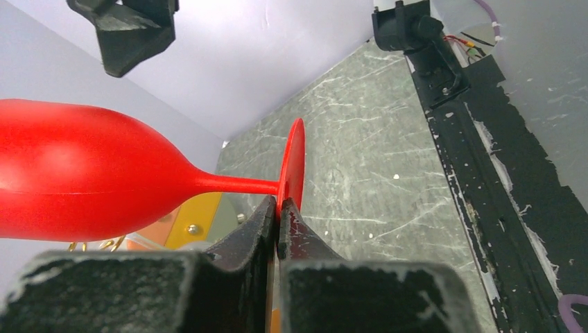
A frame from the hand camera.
Estimate the distance between the camera and point (311, 81). Tell me briefly.
Close to 36.5 in.
State how much farther from the camera point (227, 130) is than point (399, 234). Tell me briefly.
25.9 in farther.
camera to point (503, 102) longer than camera to point (417, 145)? Reply YES or NO.
NO
I'd like the distance from the camera to point (215, 311). Tell me briefly.
Close to 1.6 in.
From where this photo was taken, how far away is point (84, 178)? Answer in a sentence.
That's 5.4 in.
I want to know how far point (399, 234) is from point (417, 145). Answer in a sentence.
The distance is about 6.1 in.
